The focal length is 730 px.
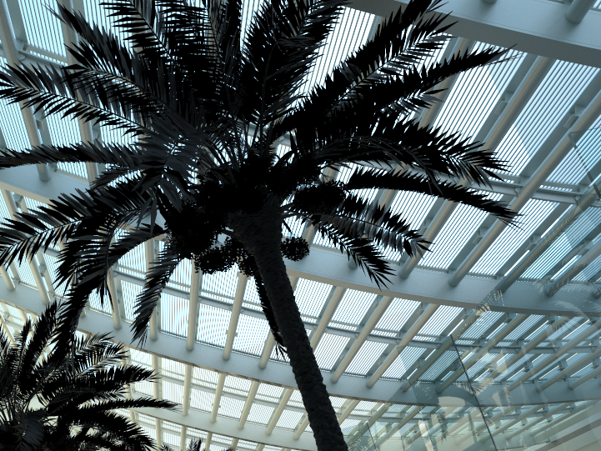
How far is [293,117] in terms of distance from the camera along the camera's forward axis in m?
7.35

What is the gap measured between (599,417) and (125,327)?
50.6 feet

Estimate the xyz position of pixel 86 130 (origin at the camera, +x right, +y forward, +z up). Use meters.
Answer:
(-3.31, 11.61, 1.44)

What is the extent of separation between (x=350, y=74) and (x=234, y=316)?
10.1 meters

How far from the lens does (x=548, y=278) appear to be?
477cm

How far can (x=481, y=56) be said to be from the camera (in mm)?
6203

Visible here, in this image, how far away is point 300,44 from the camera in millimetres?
5539

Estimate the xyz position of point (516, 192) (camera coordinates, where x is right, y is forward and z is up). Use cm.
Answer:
(321, 1112, 46)

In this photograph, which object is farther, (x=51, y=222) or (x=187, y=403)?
(x=187, y=403)

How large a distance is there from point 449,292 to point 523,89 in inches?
201

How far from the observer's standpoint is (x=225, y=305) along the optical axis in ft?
52.6

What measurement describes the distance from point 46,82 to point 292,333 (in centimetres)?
303

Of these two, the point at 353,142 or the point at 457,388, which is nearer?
the point at 457,388

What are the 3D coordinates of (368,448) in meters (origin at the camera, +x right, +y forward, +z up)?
(0.81, 8.41, -2.65)

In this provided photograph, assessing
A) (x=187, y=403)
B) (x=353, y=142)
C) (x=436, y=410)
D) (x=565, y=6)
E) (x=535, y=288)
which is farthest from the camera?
(x=187, y=403)

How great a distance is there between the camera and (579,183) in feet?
37.3

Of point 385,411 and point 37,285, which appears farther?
point 37,285

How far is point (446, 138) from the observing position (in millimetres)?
7451

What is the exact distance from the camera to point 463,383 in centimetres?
596

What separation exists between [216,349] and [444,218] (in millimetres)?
8788

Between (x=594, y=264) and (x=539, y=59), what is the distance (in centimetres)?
508

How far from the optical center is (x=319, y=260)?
13.4 metres

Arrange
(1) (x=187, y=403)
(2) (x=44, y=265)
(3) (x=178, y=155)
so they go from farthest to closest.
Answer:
(1) (x=187, y=403)
(2) (x=44, y=265)
(3) (x=178, y=155)
